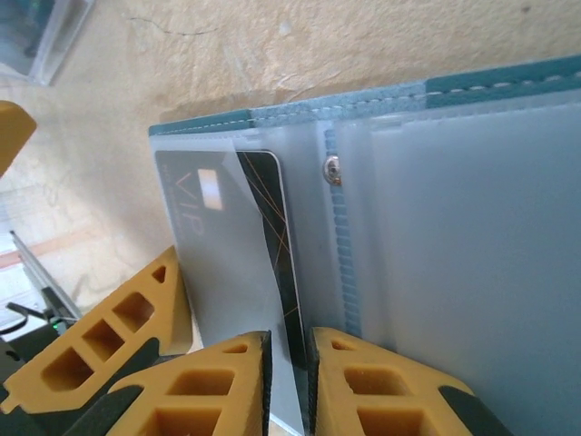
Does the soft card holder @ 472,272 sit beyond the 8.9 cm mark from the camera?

no

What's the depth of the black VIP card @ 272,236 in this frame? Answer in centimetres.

It's 9.1 cm away.

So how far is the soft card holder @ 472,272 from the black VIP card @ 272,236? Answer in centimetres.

Close to 4.7 cm.

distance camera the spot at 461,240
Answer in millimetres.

The camera is 61 mm from the spot at 461,240.

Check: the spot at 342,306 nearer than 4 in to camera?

yes

